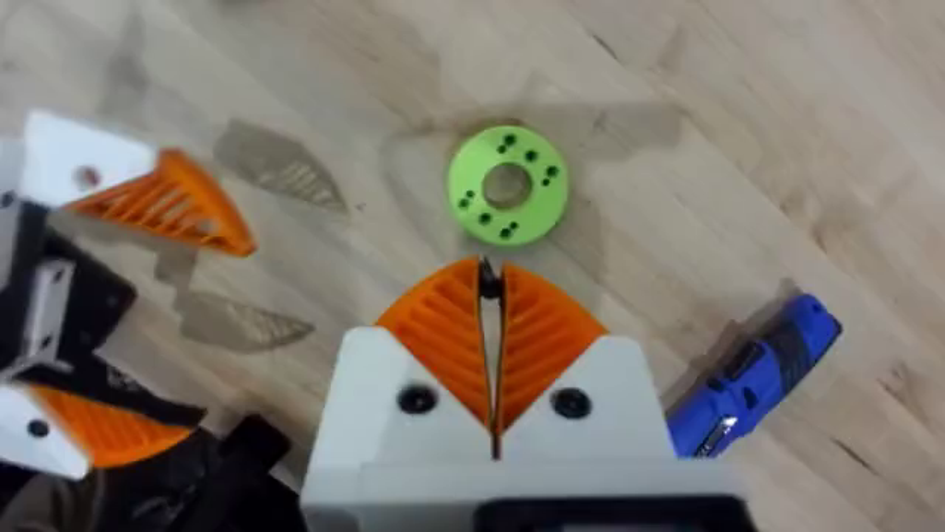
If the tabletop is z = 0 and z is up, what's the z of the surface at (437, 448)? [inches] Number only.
13.3
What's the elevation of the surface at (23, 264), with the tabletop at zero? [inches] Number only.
6.9
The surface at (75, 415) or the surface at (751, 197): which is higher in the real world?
surface at (75, 415)
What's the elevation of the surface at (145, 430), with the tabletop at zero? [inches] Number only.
6.8
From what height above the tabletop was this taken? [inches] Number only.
16.3
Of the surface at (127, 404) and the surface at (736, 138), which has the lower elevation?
surface at (736, 138)
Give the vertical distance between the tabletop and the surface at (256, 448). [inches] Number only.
1.2
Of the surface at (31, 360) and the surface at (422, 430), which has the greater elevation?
surface at (422, 430)
